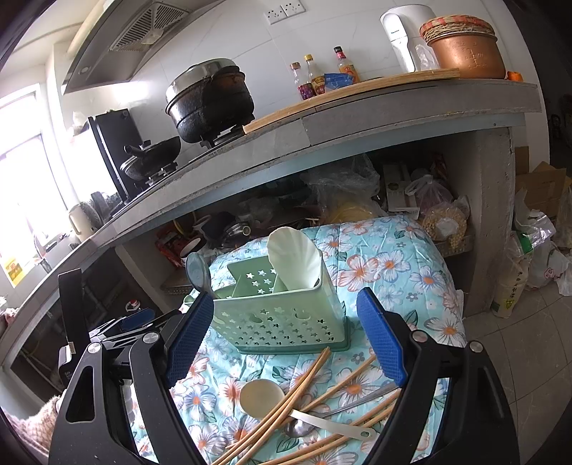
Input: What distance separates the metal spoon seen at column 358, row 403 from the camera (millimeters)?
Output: 186 millimeters
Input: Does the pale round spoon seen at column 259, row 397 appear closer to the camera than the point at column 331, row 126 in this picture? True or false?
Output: True
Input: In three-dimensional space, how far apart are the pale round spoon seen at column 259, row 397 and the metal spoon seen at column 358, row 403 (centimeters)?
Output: 12.4 centimeters
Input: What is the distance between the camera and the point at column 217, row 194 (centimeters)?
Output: 54.1 centimeters
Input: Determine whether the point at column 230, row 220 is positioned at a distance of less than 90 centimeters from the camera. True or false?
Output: False
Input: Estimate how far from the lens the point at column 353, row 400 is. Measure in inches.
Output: 7.6 inches
